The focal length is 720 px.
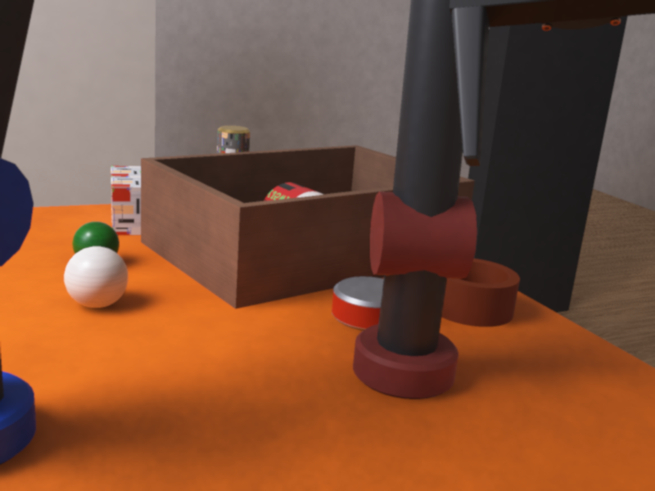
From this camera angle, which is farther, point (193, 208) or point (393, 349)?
point (193, 208)

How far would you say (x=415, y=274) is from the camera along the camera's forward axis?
634 mm

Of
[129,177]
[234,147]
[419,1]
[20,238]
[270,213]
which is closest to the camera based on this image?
[20,238]

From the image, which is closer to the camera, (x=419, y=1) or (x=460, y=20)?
(x=460, y=20)

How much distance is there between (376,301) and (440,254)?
171 millimetres

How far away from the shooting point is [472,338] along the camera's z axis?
0.790 meters

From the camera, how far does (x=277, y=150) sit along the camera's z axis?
1094 mm

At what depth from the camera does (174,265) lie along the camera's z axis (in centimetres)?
92.8

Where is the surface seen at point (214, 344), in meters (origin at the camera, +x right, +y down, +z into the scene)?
(-0.115, 0.100, 0.727)

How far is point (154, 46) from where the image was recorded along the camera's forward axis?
2.096 meters

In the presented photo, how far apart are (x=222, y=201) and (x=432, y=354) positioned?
0.980 ft

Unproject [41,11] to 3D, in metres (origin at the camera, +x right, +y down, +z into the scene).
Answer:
(-0.774, -0.635, 1.940)

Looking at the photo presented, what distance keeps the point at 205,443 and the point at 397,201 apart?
257mm

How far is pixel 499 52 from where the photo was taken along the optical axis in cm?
232.2

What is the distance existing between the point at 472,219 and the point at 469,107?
0.921 ft

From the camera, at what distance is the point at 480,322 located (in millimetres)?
820

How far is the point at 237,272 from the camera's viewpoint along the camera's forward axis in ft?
2.626
